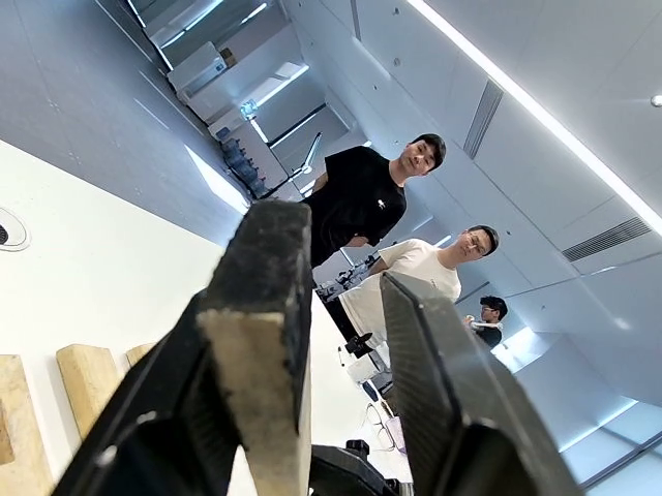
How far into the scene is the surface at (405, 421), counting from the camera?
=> Roughly 7.6 cm from the viewpoint.
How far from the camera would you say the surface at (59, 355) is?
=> 25.7 cm, roughly.
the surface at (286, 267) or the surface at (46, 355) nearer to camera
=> The surface at (286, 267) is the nearer one.
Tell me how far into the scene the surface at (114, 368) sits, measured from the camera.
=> The depth is 28.0 cm.
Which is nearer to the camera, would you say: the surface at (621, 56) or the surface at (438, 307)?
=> That's the surface at (438, 307).
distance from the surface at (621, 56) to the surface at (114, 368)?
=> roughly 256.9 cm
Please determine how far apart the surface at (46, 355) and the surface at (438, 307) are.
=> I get 32.4 cm.
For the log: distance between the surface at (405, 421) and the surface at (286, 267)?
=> That's roughly 5.0 cm.
